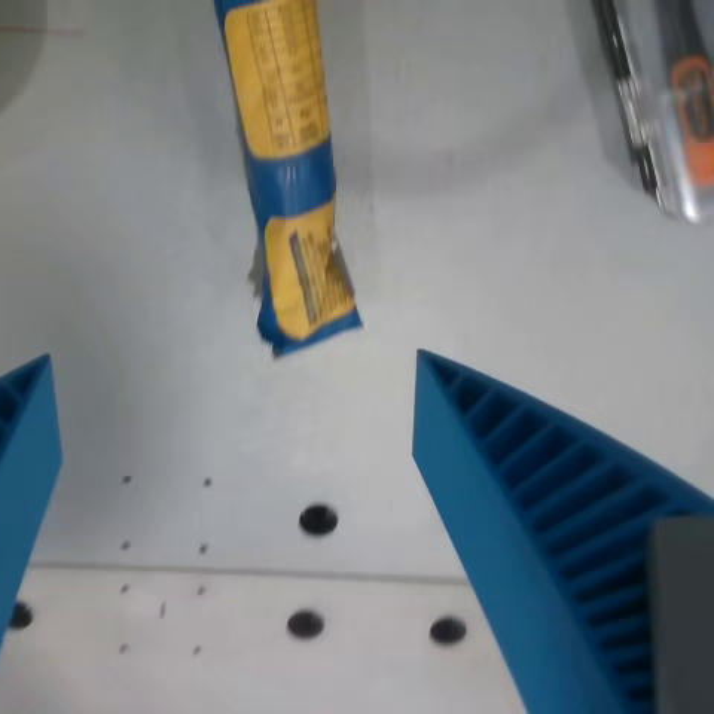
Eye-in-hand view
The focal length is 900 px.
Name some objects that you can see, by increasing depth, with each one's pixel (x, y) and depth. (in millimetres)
blue and yellow wrapper: [272, 46]; 294 mm
clear plastic package: [659, 55]; 313 mm

